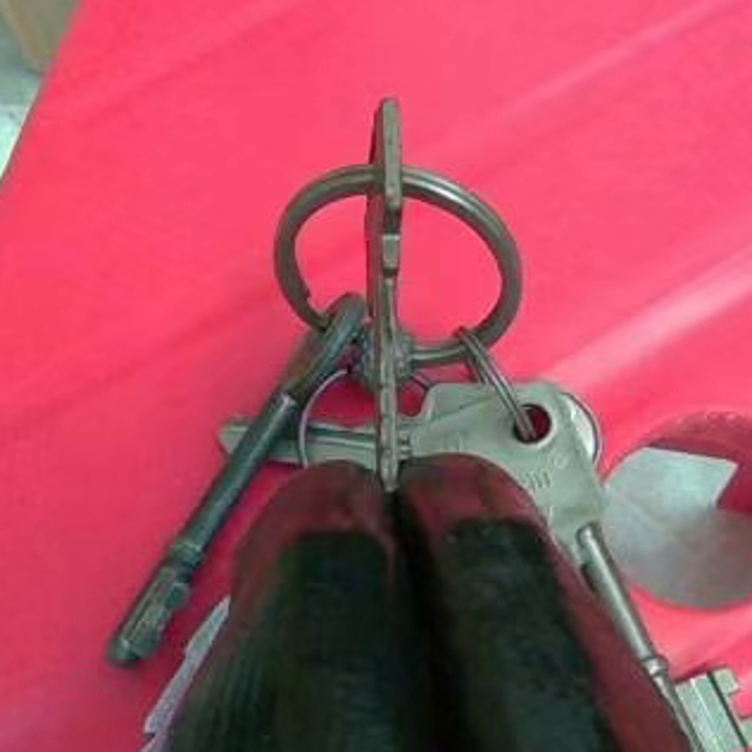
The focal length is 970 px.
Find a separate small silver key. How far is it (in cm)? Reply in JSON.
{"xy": [324, 351], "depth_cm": 14.0}
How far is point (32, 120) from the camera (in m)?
0.17
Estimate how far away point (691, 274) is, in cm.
14.9
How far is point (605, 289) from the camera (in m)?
0.15
